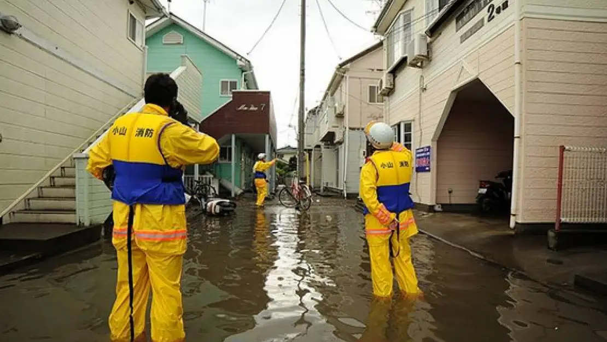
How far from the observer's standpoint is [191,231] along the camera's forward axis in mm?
8391

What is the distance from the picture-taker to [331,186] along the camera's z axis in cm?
2550

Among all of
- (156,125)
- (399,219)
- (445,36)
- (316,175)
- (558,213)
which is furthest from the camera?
(316,175)

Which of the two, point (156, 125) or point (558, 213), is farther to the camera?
point (558, 213)

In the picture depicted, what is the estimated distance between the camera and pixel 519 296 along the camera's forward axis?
4160 millimetres

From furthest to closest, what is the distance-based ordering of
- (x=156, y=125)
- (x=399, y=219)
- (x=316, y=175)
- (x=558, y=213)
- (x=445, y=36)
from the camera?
(x=316, y=175) > (x=445, y=36) > (x=558, y=213) > (x=399, y=219) > (x=156, y=125)

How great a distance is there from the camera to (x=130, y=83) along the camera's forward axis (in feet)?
38.6

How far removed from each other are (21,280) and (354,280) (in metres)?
3.90

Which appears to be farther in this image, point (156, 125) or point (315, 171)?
point (315, 171)

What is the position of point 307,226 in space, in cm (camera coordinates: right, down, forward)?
(9, 133, 937)

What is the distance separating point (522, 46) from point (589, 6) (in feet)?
4.62

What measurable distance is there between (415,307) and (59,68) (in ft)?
26.5

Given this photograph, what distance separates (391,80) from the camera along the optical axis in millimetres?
14227

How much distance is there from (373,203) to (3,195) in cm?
625

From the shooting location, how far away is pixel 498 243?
257 inches

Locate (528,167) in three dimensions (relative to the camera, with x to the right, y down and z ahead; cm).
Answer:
(396, -6, 684)

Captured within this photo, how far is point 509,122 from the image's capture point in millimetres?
11461

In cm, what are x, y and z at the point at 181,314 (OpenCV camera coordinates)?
(-83, 98, 266)

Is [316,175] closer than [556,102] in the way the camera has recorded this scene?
No

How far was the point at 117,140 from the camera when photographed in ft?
8.54

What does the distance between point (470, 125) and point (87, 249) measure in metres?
10.0

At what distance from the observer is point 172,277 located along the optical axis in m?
2.60

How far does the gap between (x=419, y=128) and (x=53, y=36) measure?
31.2 ft
